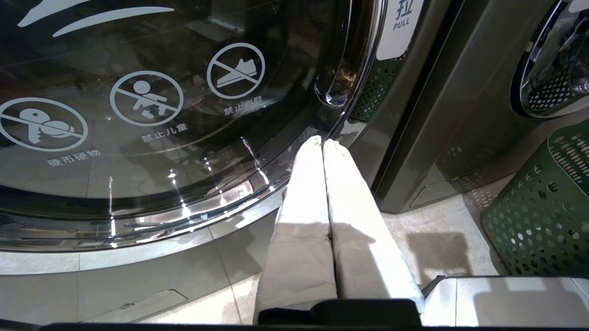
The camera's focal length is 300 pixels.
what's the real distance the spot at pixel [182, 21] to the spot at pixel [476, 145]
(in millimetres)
571 mm

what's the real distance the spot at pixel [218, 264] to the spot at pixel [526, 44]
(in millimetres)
562 mm

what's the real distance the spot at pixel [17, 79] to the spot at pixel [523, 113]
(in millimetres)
651 mm

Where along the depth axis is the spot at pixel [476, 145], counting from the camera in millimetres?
584 mm

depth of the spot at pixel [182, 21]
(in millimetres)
211 mm

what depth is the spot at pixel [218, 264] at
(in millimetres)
545 mm

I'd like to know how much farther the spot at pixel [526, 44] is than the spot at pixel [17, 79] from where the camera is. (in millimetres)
182 mm

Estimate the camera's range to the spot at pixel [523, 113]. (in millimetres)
514 mm

